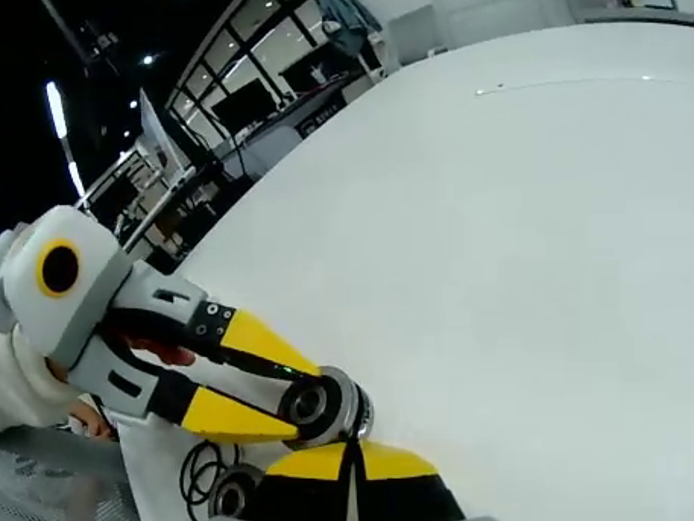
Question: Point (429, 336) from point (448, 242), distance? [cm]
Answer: They're about 6.7cm apart.

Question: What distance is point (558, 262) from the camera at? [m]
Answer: Approximately 0.131m.

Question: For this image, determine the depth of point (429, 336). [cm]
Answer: It's 14.5cm away.

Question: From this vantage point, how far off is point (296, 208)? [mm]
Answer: Approximately 380mm.

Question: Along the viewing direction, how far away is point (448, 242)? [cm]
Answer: Around 18.7cm.

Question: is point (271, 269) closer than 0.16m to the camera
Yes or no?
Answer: No.

